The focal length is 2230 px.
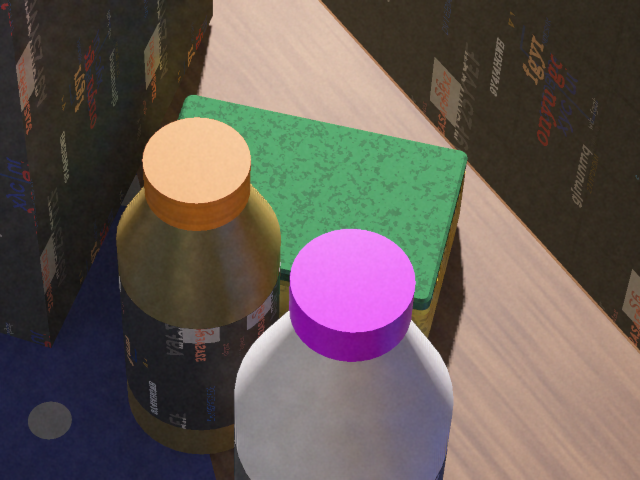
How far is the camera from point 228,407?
0.685 meters

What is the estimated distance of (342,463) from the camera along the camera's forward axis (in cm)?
55.6

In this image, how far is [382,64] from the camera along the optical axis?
1.240m

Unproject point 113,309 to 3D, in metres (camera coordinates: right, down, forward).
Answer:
(-0.068, 0.023, 0.736)

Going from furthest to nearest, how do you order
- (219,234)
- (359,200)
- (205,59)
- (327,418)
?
(205,59), (359,200), (219,234), (327,418)

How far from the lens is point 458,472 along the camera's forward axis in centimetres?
70.6

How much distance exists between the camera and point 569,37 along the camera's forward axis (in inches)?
41.36

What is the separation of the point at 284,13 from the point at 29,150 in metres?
0.195

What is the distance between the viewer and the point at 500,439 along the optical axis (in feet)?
2.342

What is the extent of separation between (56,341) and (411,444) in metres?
0.201

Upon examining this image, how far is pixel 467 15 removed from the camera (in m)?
1.127

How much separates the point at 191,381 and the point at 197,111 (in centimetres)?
11.1

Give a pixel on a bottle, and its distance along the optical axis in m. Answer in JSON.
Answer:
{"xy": [194, 282], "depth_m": 0.632}

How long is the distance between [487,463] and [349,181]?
10.1 centimetres

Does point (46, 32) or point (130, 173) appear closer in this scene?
point (46, 32)

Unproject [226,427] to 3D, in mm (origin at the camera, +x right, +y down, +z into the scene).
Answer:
(-29, 58, 694)

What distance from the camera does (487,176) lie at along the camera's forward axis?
119.4 centimetres

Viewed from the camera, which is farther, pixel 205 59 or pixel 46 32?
pixel 205 59
